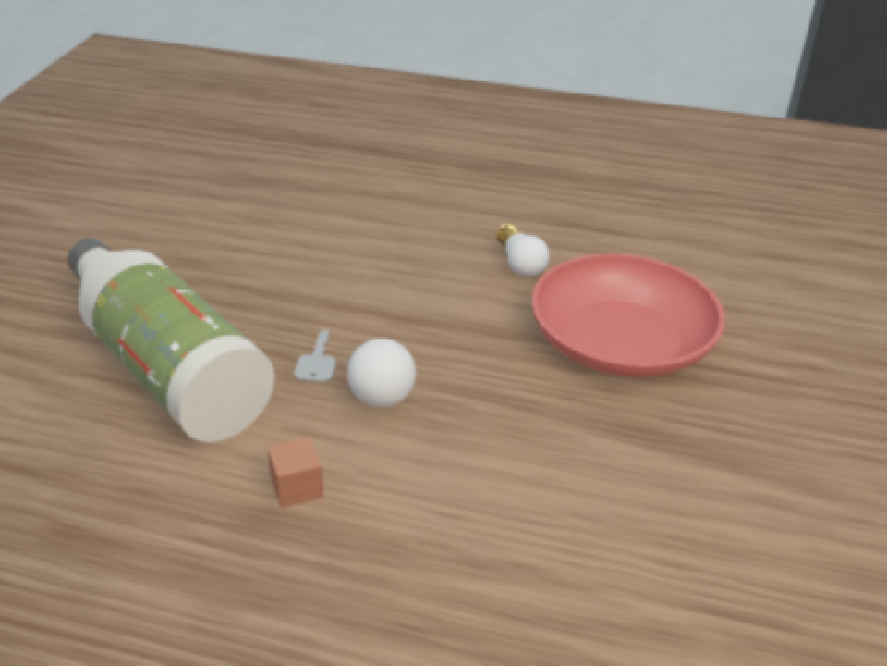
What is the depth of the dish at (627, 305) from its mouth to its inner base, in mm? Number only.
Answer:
24
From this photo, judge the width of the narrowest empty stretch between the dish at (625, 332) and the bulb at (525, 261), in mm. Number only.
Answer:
19
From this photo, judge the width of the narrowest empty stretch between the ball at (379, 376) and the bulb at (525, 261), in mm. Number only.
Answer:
143
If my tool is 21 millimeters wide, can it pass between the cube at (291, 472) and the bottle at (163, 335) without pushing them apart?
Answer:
Yes.
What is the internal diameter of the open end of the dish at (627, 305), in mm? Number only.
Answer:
121
